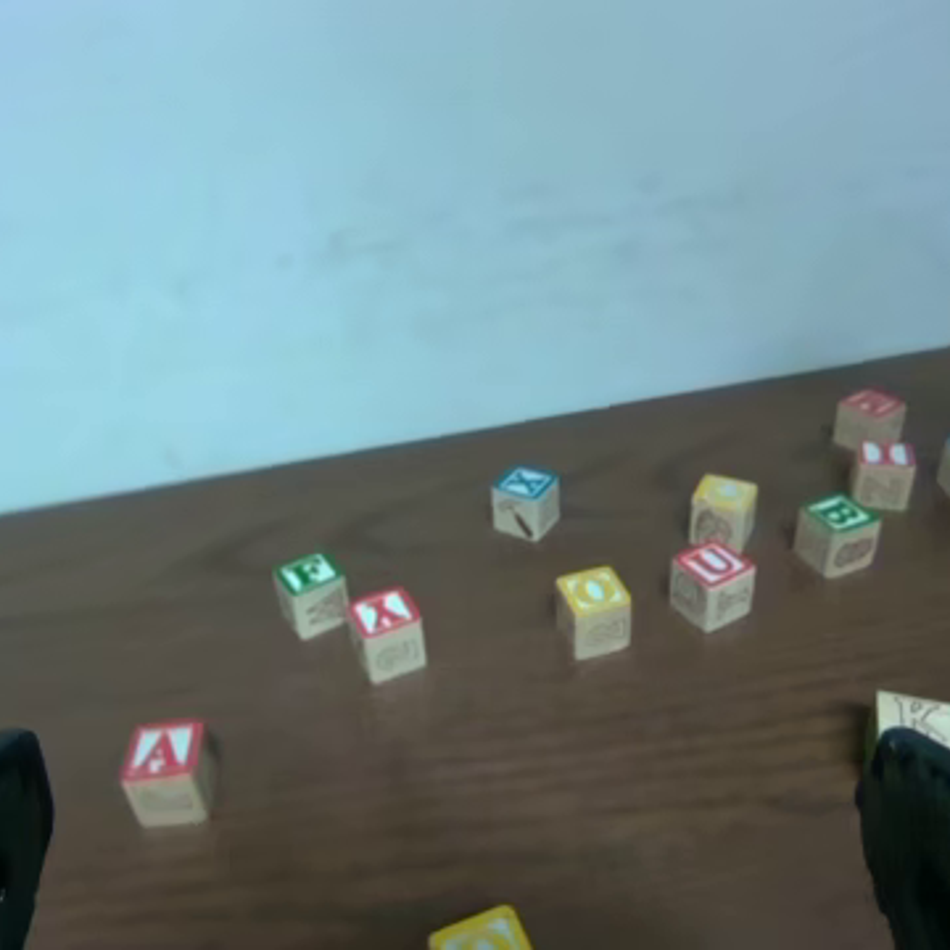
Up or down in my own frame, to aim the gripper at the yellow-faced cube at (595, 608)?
Down
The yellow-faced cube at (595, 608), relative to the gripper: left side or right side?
Right
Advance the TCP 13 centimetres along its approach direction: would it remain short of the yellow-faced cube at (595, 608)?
Yes
